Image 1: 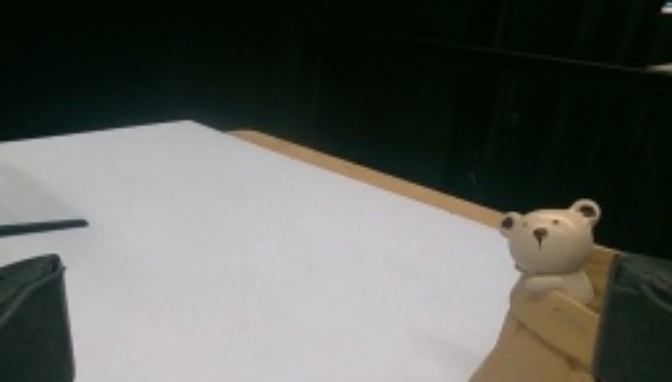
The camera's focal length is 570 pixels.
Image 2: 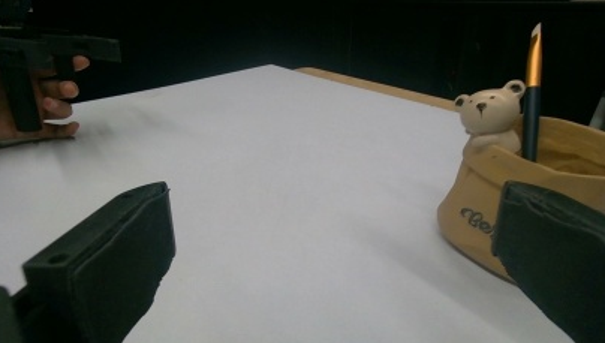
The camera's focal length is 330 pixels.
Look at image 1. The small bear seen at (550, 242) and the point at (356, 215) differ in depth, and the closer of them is the small bear seen at (550, 242).
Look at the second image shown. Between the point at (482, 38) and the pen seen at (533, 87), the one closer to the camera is the pen seen at (533, 87).
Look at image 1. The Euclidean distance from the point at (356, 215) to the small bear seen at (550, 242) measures 11.1 in.
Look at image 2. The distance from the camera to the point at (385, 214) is 9.8 in.
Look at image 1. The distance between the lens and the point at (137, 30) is 51.2 in.
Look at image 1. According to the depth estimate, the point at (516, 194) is 87.2 in from the camera.
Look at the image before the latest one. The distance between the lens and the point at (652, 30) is 73.1 in.
